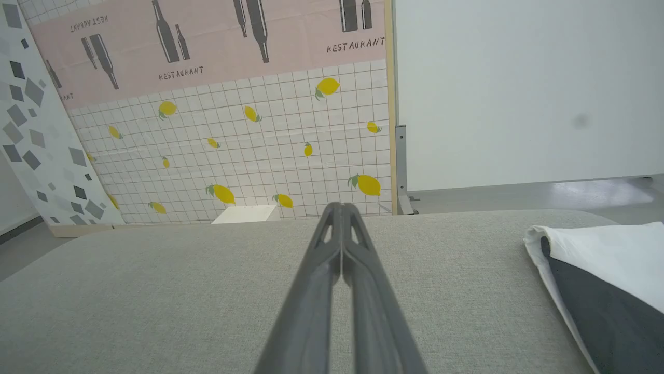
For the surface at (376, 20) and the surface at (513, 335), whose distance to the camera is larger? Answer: The surface at (376, 20).
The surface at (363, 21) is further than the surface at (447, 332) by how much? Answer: Approx. 18.3 inches.
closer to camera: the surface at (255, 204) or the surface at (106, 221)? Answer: The surface at (255, 204).
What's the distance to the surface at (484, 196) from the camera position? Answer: Approx. 40.3 inches.
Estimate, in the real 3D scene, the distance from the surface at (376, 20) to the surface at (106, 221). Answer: Approx. 55.8 inches.
